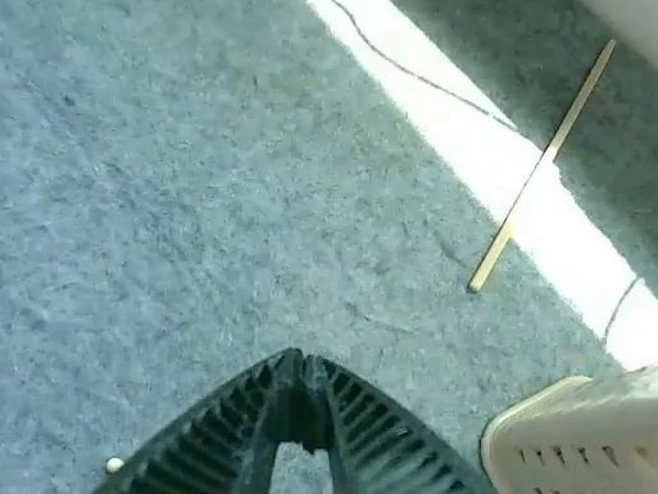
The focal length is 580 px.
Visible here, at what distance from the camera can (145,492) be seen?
0.085 m

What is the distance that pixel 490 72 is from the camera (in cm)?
34.2

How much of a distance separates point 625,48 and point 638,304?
6.74 inches

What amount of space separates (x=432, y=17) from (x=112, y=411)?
0.919ft

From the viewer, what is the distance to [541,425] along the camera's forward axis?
8.47 inches

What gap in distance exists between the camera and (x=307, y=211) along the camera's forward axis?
0.292 meters

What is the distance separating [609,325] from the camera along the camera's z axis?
293 mm

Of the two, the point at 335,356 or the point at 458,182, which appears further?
the point at 458,182

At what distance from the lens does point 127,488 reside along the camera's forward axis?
0.278 ft

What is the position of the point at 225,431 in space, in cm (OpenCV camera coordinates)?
(-1.8, 3.2, 10.1)

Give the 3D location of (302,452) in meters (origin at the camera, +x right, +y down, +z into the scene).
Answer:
(-0.012, 0.089, 0.249)

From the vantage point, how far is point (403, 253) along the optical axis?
0.953 ft

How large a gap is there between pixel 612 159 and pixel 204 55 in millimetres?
237

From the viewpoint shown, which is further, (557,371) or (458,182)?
(458,182)

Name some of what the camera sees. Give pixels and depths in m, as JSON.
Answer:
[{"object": "stray chopstick", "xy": [543, 162], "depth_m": 0.324}]

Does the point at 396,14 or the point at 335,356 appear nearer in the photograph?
the point at 335,356

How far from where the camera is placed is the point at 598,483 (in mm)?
178

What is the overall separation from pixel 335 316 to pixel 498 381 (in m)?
0.084
